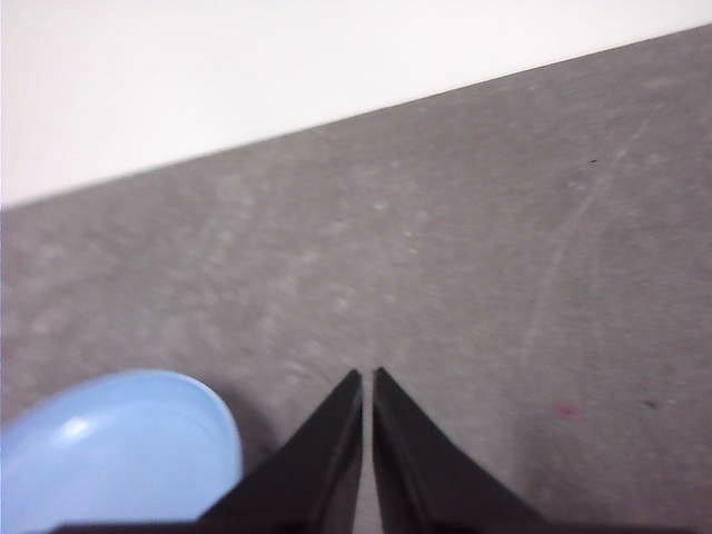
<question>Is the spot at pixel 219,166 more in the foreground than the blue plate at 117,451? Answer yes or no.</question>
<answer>no</answer>
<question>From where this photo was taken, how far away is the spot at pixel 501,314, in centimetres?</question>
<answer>about 30.9 cm</answer>
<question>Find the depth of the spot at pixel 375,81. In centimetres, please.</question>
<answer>about 66.8 cm</answer>
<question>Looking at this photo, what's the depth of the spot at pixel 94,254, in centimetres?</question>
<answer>about 54.7 cm</answer>
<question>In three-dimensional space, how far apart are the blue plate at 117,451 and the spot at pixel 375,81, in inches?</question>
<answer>about 21.2 in</answer>
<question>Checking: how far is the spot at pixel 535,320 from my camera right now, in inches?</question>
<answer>about 11.7 in</answer>
